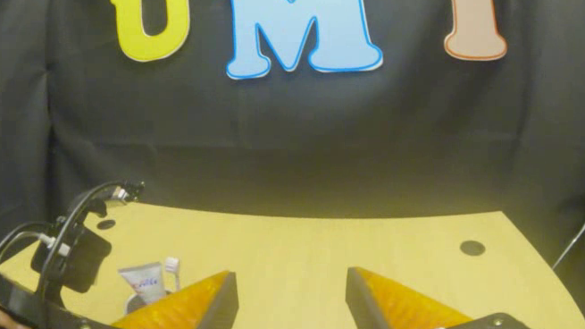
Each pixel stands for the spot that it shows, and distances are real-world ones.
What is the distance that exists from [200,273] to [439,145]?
546mm

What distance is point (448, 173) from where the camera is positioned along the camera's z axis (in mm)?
557

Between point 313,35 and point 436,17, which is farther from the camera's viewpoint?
point 313,35

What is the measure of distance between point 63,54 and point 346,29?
3.464 feet

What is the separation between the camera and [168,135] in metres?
0.75

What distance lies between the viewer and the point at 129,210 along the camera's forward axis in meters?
0.72

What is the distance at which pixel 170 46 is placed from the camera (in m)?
0.67

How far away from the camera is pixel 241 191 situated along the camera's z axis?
2.402 feet

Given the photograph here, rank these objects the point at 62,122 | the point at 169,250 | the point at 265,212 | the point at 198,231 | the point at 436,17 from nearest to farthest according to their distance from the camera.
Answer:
the point at 436,17
the point at 169,250
the point at 198,231
the point at 265,212
the point at 62,122

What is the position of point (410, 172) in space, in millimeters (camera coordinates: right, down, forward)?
(253, 23, 584)

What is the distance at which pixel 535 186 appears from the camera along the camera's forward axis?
470 mm

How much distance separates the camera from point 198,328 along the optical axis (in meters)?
0.09

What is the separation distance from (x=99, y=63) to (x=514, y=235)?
50.02 inches

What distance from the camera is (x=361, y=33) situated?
511mm

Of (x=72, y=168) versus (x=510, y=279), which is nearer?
(x=510, y=279)

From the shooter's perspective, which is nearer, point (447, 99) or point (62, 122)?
point (447, 99)

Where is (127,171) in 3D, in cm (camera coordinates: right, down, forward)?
(-53.5, 3.1, 82.8)

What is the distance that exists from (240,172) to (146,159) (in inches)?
12.61

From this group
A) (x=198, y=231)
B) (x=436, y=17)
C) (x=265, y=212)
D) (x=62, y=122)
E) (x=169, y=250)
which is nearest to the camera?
(x=436, y=17)

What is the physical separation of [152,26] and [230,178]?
1.796 ft

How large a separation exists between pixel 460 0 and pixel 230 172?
2.290ft

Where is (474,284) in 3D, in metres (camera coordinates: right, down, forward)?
(0.295, 0.226, 0.362)

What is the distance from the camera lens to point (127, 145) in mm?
797
